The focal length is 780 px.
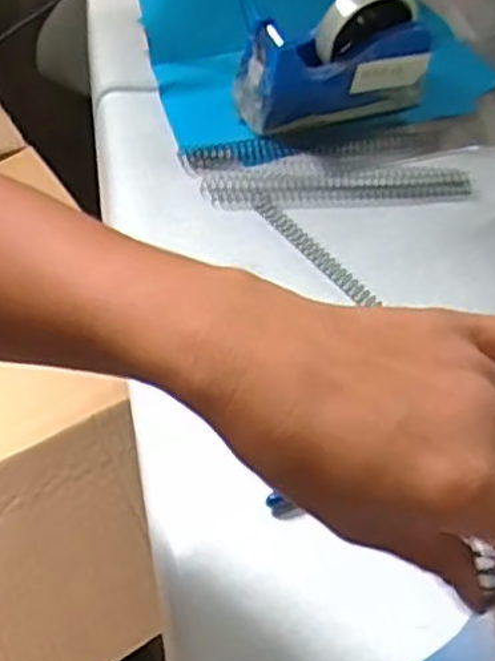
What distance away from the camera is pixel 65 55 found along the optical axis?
915 mm

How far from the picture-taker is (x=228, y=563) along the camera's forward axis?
0.40 m

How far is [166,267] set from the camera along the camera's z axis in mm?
255

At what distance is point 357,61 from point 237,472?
1.206 feet

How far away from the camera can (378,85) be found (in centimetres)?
65.3

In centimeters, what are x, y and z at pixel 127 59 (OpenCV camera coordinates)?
(-10.8, -24.3, 69.4)

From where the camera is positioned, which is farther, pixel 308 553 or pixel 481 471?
pixel 308 553

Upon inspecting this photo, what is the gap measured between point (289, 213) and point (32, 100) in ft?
1.71

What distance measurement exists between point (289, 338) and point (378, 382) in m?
0.03

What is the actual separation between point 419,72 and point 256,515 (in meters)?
0.42

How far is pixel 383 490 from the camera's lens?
21.8 cm

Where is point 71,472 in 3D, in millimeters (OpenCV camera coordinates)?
(-130, 105, 590)

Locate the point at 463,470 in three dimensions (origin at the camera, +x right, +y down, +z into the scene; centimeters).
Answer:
(5.8, 3.8, 21.1)

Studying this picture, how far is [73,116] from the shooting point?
987 mm

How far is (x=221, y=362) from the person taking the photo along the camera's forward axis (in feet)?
0.75

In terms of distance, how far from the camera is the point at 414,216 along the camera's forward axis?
595 mm

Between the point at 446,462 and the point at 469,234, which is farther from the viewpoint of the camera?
the point at 469,234

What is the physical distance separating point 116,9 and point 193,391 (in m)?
0.61

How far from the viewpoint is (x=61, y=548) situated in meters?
0.58

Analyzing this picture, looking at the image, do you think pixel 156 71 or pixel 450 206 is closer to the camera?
pixel 450 206

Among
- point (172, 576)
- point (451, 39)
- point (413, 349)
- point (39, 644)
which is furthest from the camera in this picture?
point (451, 39)

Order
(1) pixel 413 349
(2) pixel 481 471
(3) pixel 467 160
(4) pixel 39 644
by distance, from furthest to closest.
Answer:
(3) pixel 467 160
(4) pixel 39 644
(1) pixel 413 349
(2) pixel 481 471

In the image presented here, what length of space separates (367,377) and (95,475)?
41.3 cm
